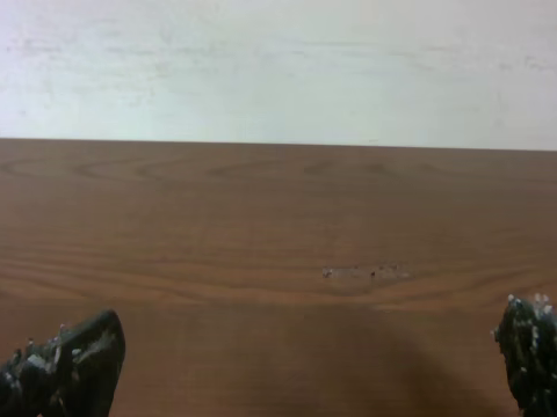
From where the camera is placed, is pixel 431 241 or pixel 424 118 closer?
pixel 431 241

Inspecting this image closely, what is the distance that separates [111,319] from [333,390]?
7.93 inches

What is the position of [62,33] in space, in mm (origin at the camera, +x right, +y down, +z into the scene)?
(-308, -252, 551)

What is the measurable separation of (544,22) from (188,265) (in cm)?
55.9

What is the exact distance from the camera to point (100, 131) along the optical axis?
62.2 centimetres

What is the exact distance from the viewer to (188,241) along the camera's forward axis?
1.303 ft

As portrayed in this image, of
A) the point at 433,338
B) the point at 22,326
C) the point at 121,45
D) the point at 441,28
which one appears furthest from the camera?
the point at 121,45

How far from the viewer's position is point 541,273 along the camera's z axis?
0.340 metres

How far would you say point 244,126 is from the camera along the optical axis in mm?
597

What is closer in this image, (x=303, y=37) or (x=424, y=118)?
(x=303, y=37)

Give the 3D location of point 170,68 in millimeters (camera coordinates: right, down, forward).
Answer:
(-159, -206, 562)

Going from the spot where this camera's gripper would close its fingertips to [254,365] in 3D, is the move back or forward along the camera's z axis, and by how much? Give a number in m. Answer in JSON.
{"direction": "forward", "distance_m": 0.176}

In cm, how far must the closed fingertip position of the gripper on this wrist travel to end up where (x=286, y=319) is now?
21.8

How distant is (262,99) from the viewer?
572mm

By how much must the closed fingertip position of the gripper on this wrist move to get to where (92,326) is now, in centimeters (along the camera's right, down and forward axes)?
(-4.7, -0.8, -0.9)

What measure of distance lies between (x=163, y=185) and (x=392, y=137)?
351mm

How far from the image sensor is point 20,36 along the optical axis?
0.559 meters

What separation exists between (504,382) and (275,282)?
192 millimetres

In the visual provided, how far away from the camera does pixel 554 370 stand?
0.236 ft

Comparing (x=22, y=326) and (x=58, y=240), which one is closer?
(x=22, y=326)

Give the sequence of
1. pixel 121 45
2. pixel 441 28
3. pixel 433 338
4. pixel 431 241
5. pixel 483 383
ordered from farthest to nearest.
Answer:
pixel 121 45 → pixel 441 28 → pixel 431 241 → pixel 433 338 → pixel 483 383

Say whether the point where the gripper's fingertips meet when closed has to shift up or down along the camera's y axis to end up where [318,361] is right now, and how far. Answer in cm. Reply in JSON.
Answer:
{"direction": "down", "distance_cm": 7.7}

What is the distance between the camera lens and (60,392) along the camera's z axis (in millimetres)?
76

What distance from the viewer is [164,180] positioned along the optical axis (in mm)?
510

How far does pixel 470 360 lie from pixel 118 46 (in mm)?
583

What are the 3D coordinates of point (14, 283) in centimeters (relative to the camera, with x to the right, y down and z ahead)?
(-23.6, 6.7, 35.0)

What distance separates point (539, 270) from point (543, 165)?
26.9 centimetres
